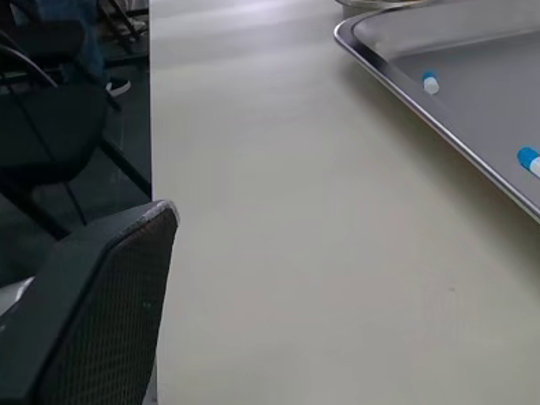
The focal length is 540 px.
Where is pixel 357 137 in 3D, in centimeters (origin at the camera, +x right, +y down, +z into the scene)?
(4.2, -3.1, 25.5)

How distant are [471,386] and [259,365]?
57 millimetres

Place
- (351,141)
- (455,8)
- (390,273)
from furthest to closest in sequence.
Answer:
(455,8) → (351,141) → (390,273)

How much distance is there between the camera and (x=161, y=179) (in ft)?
0.805

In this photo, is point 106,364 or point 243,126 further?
point 243,126

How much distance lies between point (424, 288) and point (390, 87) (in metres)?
0.115

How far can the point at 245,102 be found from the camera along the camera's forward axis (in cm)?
31.0

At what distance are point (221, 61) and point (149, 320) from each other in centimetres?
31.3

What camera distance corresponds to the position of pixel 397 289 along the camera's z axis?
16.6 centimetres

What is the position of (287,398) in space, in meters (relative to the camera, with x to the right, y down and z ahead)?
(0.004, 0.051, 0.140)

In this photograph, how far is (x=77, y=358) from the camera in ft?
0.208

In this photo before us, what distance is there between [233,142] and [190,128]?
0.033 meters

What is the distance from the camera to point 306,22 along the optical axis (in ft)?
1.389

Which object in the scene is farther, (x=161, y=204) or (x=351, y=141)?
(x=351, y=141)

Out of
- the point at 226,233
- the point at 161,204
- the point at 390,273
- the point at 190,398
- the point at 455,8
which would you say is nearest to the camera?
the point at 161,204

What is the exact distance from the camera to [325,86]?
0.315m

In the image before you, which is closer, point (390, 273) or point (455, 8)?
point (390, 273)

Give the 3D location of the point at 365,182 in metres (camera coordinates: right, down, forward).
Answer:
(0.039, -0.008, 0.220)

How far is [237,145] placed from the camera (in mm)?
265

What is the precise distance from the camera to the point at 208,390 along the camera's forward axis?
0.477 ft

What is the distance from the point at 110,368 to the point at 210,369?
0.275 ft

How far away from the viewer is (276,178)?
23.4 cm

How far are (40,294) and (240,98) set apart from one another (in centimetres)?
26.0
